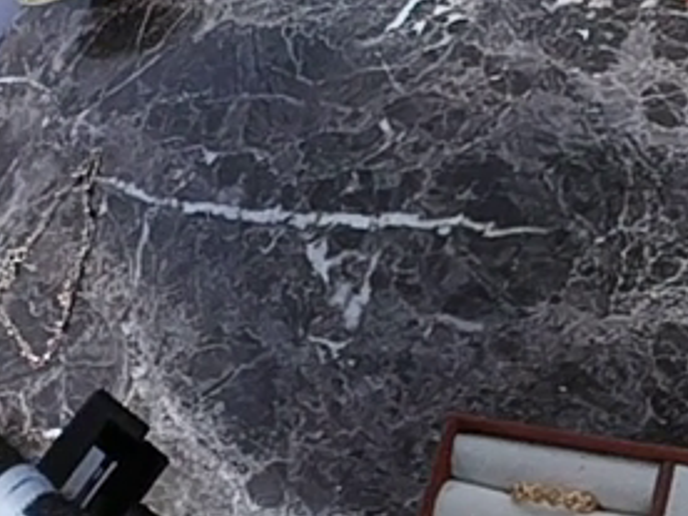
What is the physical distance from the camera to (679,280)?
0.221 m

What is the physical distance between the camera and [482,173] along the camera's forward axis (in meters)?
0.279

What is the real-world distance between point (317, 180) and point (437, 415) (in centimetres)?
11.4

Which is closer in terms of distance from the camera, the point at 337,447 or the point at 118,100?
the point at 337,447

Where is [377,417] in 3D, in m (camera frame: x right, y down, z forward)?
(0.010, 0.049, 0.259)

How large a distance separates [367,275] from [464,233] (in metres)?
0.037

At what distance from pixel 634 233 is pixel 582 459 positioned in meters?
0.076

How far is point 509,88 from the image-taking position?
0.290 meters

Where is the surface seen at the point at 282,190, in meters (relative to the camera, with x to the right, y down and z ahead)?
(-0.024, -0.026, 0.335)

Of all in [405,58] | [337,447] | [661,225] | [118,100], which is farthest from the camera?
[118,100]

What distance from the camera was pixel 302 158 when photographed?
33.7 centimetres

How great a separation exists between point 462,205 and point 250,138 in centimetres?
12.3

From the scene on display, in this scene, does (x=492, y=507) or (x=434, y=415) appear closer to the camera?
(x=492, y=507)

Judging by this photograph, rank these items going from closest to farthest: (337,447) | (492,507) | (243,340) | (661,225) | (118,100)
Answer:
(492,507), (661,225), (337,447), (243,340), (118,100)

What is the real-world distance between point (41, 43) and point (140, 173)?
23.2 centimetres

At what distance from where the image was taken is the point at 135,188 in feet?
1.312

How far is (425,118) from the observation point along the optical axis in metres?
0.308

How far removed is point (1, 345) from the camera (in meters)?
0.412

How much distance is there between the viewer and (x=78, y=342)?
371mm

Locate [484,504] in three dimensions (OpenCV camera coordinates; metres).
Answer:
(0.033, 0.060, 0.200)

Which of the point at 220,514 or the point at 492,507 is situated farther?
the point at 220,514

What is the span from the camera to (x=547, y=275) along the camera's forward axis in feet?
0.808

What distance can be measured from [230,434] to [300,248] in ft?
0.238
